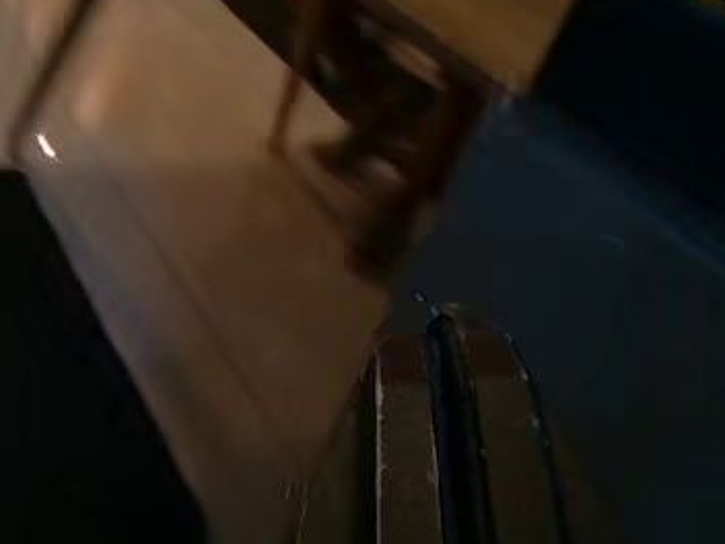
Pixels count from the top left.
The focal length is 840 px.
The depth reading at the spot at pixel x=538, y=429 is 8.5cm.
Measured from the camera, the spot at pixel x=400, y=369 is 9.3cm away.
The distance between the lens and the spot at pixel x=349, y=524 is 7.8cm.
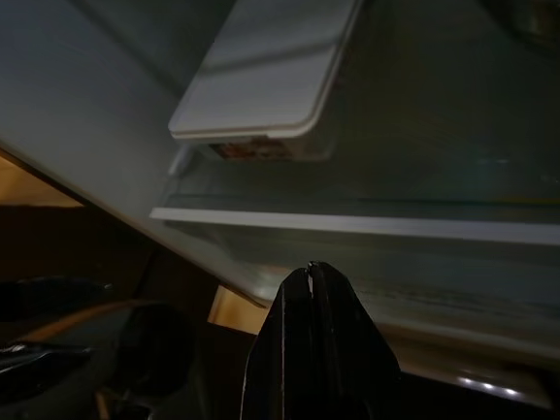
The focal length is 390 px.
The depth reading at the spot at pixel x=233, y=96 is 30.7cm.
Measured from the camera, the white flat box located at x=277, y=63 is 30.3cm away.
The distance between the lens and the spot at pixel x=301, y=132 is 26.8cm.
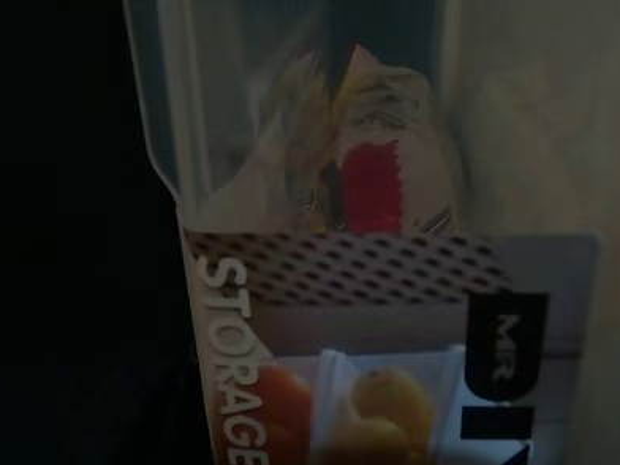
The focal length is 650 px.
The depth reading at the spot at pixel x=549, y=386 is 6.2cm.
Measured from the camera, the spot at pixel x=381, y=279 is 6.2cm away.
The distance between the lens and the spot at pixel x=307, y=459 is 6.6cm.
